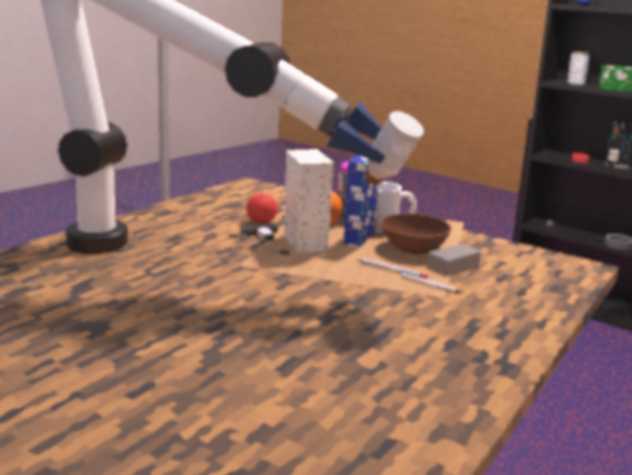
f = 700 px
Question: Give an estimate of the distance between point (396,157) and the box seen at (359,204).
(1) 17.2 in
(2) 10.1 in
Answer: 2

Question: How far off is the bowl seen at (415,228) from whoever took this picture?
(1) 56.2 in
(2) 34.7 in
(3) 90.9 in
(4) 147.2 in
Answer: 1

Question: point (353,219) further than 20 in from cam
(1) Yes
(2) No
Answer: 1

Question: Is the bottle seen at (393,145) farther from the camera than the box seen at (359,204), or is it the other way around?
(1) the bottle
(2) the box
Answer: 2

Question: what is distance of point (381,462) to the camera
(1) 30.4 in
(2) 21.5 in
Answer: 1

